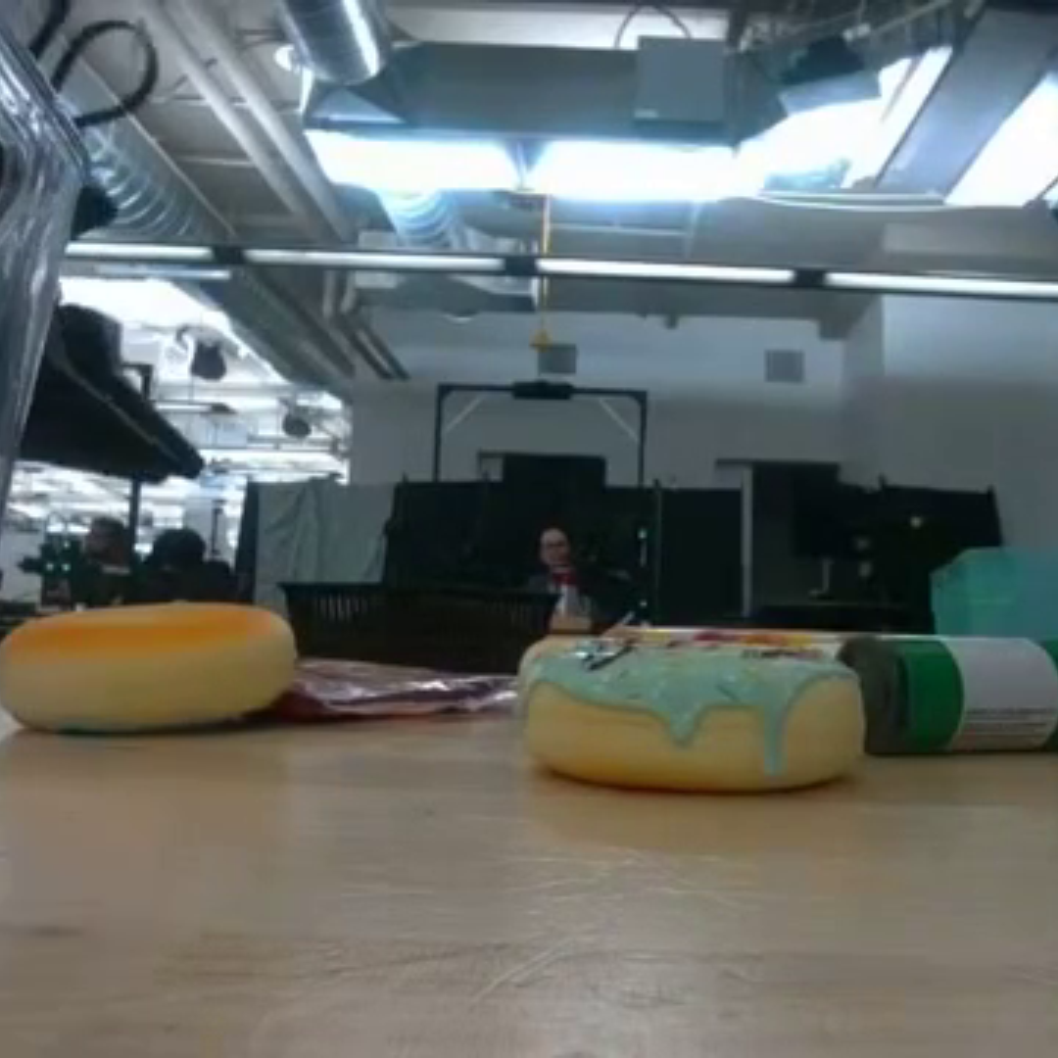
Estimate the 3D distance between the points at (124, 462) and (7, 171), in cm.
11.2
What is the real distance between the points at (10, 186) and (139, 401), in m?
0.094
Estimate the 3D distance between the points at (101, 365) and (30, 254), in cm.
5.0
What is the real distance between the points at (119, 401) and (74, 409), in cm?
5.8
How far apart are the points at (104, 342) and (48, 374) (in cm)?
7.1
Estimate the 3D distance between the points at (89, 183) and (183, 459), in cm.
11.4
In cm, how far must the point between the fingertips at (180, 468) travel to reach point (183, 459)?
2.0
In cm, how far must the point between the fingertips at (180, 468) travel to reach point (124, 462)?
3.1
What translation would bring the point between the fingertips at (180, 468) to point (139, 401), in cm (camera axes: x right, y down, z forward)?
-2.5, -3.0, 1.5
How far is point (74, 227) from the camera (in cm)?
39.7
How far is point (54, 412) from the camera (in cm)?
35.6
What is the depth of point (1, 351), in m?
0.339
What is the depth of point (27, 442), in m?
0.352
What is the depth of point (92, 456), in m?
0.362
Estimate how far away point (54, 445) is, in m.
0.356
